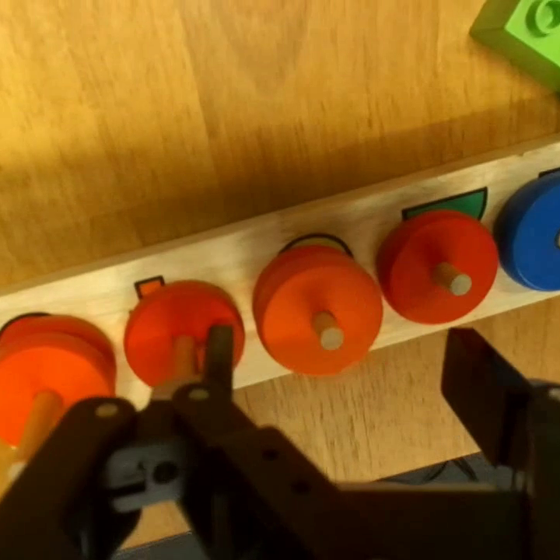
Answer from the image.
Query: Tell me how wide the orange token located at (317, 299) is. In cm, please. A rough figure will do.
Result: The orange token located at (317, 299): about 4 centimetres.
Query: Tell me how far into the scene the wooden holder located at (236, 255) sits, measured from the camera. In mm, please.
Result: About 171 millimetres from the camera.
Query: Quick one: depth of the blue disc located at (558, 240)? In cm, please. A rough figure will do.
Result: I'd estimate 17 centimetres.
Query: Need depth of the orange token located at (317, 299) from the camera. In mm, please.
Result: 158 millimetres from the camera.
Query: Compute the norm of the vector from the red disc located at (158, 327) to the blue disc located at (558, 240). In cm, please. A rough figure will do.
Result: They're about 12 centimetres apart.
